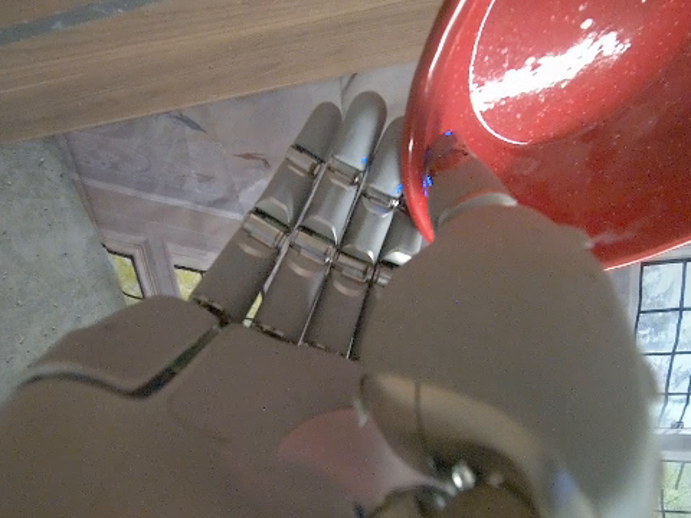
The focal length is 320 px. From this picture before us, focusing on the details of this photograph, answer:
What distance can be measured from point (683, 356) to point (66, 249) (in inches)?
41.23

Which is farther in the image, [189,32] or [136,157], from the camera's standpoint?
[136,157]

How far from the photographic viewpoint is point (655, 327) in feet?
1.564

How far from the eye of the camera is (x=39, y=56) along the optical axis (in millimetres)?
299

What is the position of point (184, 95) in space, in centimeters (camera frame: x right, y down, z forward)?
(-22.5, -21.1, 45.1)

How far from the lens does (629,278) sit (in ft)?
1.535

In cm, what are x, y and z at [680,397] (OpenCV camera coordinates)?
(51.8, 19.9, 49.7)

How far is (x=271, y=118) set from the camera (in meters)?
0.493

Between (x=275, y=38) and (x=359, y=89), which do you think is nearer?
(x=275, y=38)

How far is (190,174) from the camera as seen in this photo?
0.529 m

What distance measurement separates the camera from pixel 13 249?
0.531m

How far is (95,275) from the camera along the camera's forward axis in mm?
623

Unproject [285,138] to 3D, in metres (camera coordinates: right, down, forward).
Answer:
(-0.093, -0.170, 0.496)

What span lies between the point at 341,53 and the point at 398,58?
8.4 centimetres

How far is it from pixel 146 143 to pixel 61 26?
0.290 meters

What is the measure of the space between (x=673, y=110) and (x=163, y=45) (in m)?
0.383

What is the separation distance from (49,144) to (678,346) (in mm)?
1068

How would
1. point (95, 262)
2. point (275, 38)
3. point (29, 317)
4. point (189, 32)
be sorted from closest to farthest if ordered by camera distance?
point (189, 32), point (275, 38), point (29, 317), point (95, 262)

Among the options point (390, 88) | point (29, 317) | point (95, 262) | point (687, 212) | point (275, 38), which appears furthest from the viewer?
point (95, 262)

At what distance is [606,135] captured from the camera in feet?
0.483

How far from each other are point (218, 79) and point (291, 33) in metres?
0.137

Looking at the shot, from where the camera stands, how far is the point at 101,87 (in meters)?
0.381
